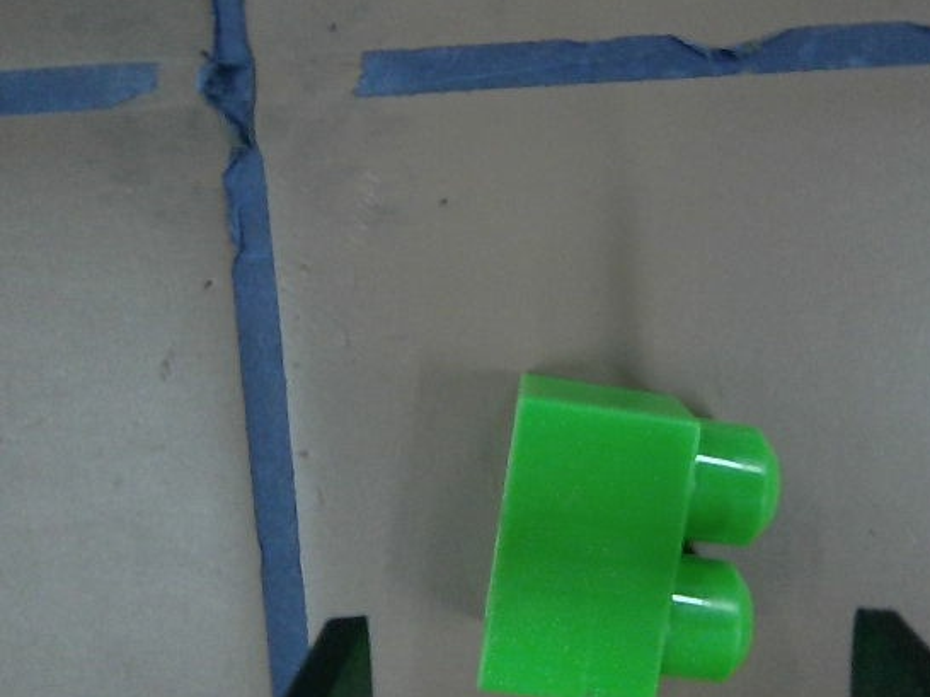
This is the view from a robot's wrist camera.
Distance and direction, both horizontal and vertical, from the gripper's aim to the green block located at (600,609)? Answer in mm. Roughly is fine. Number only. Use signs: + is right and down.
[-1, -3]
